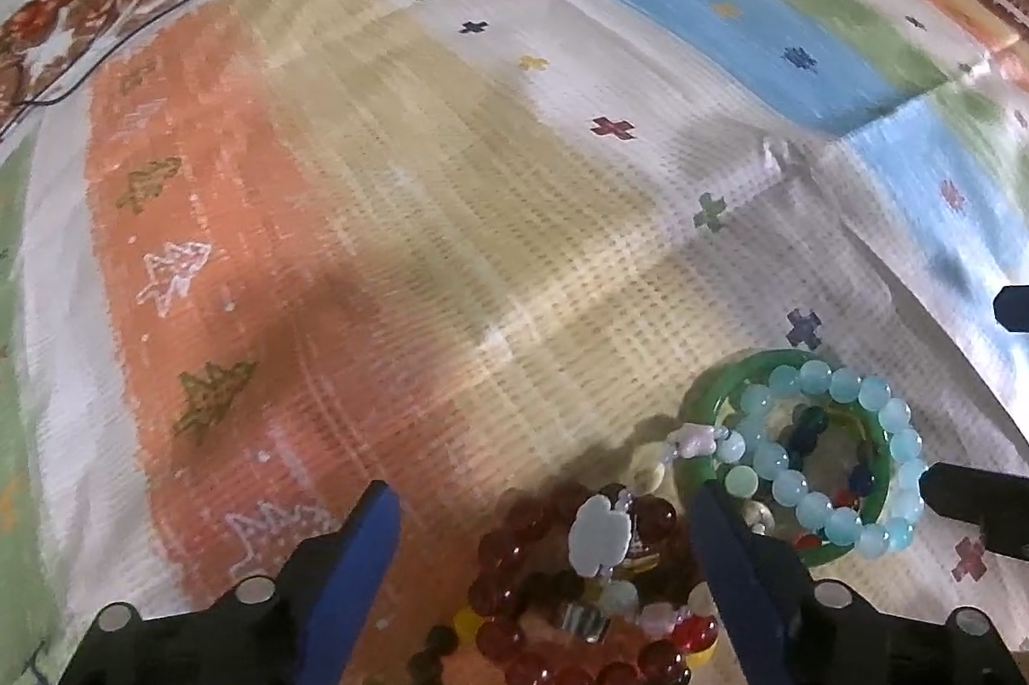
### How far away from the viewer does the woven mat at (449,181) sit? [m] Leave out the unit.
0.20

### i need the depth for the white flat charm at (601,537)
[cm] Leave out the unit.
14

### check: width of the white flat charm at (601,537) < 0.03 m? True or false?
true

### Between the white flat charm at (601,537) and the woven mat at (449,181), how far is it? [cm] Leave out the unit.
14

